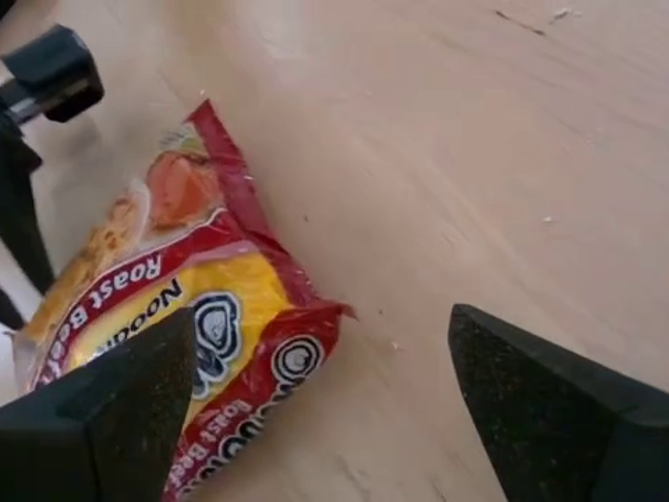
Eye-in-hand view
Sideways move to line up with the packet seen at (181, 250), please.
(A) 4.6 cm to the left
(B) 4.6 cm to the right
(A)
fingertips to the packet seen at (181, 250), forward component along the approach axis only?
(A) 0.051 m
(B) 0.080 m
(A)
